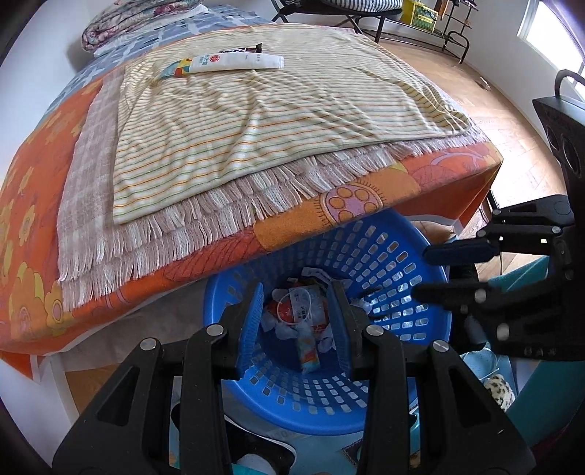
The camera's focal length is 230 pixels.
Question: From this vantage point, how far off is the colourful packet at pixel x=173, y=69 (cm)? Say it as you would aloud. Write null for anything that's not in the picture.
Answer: twenty-three centimetres

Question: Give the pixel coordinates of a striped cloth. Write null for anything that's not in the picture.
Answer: x=255, y=121

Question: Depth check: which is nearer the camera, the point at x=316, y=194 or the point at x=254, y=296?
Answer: the point at x=254, y=296

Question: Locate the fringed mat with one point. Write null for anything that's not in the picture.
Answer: x=153, y=234

